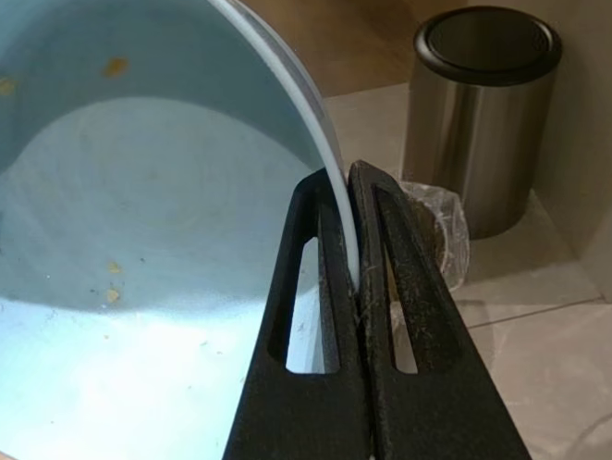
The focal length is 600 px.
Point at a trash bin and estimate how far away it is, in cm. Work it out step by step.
Position in the image: (485, 47)
Endpoints: (409, 104), (541, 135)
Size in pixels = sqrt((541 - 409)^2 + (135 - 104)^2) = 136 px
Actual size ≈ 19.7 cm
Distance = focal length * actual size / size in pixels = 600 * 19.7 / 136 = 86.9 cm
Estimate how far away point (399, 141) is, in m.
1.207
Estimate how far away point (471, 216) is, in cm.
97.2
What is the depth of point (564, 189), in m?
0.954
